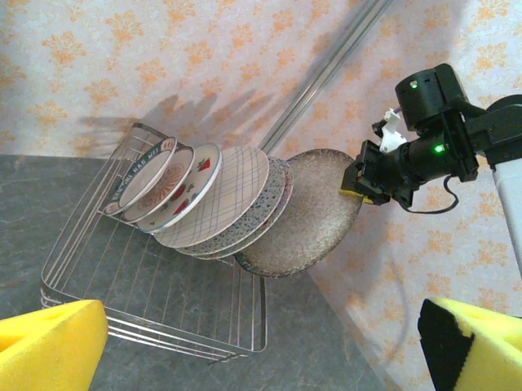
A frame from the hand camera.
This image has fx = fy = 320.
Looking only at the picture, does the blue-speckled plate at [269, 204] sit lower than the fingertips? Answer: No.
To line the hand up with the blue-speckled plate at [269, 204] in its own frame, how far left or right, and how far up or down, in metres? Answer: To line the gripper up with the blue-speckled plate at [269, 204] in its own frame, it should move 0.013 m right and 0.169 m down.
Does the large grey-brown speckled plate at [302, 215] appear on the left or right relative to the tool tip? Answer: In the photo, the large grey-brown speckled plate at [302, 215] is found to the right of the gripper.
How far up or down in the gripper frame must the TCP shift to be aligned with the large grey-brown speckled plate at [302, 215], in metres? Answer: The up/down move of the end effector in its own frame that lines it up with the large grey-brown speckled plate at [302, 215] is 0.187 m down.
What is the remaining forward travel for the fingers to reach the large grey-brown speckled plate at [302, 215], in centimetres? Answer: The along-axis distance from the fingertips to the large grey-brown speckled plate at [302, 215] works out to 39.5 cm.
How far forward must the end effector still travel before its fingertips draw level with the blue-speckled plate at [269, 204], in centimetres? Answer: To be level with the blue-speckled plate at [269, 204], the gripper must still advance 39.7 cm.
